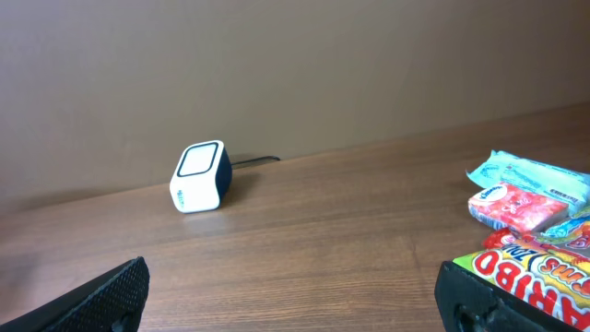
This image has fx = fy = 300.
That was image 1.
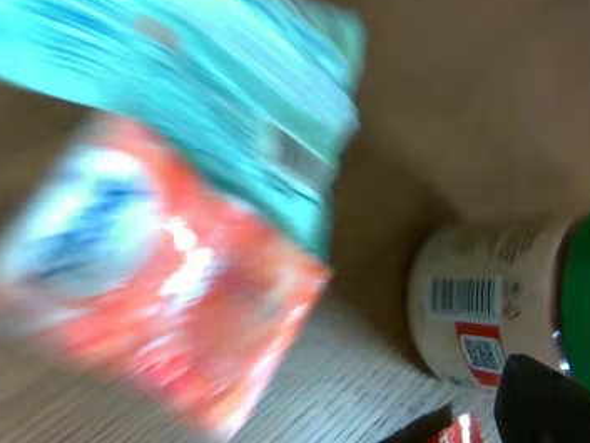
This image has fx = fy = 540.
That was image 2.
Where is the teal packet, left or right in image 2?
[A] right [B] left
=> [B] left
